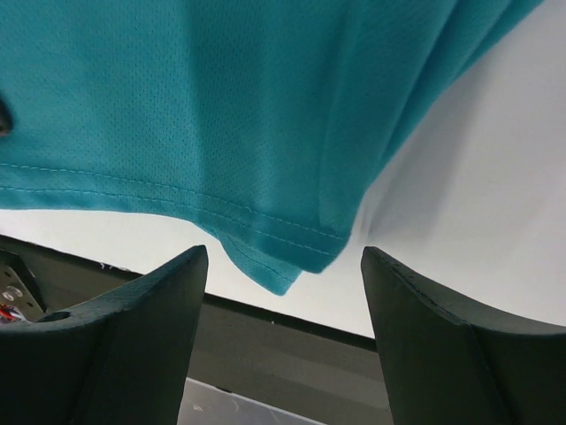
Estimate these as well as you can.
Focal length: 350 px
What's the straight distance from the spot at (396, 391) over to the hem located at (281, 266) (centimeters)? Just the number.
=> 7.1
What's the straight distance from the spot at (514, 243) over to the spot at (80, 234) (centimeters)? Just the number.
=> 25.1
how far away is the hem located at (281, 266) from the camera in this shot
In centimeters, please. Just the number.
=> 15.8
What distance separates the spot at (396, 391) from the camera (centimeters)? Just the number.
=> 10.6
